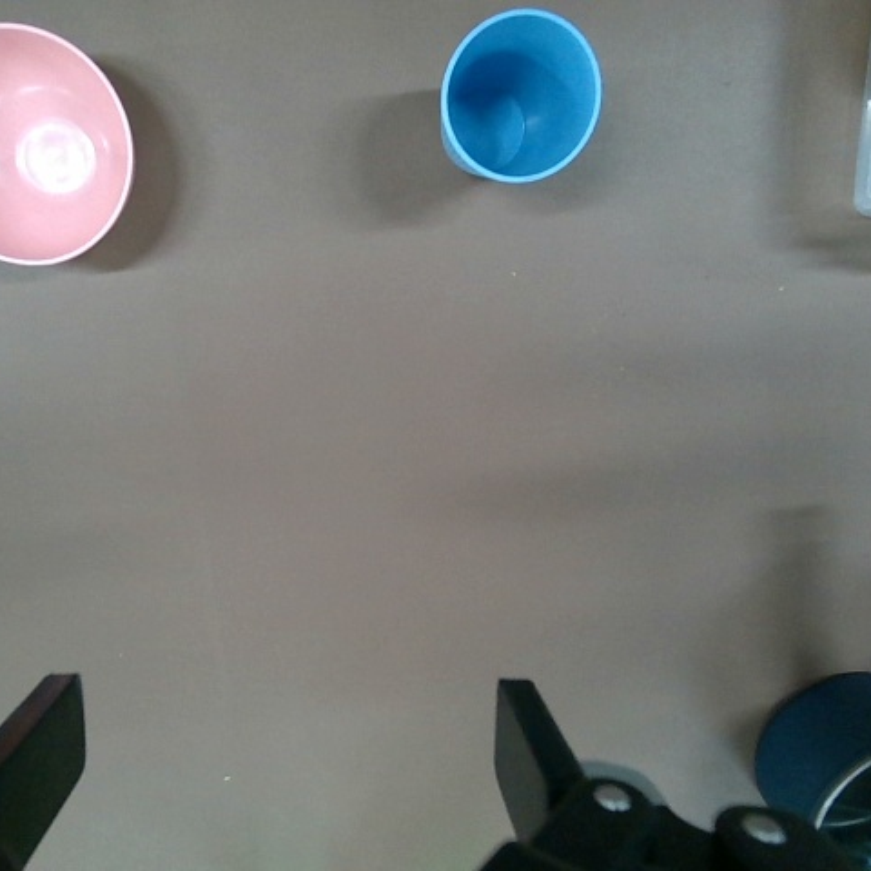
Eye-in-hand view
Lateral offset, tool tip to the pink bowl at (19, 127)? (Unit: centimeters)
left by 19.7 cm
Where is the blue cup at (523, 77) relative to my fingertips, in my own frame? (Unit: centimeters)
right by 12.3 cm / up by 24.9 cm / forward by 29.2 cm
How far does the hand need to go straight ahead to be even with the pink bowl at (19, 127)? (Unit: centimeters)
31.7 cm
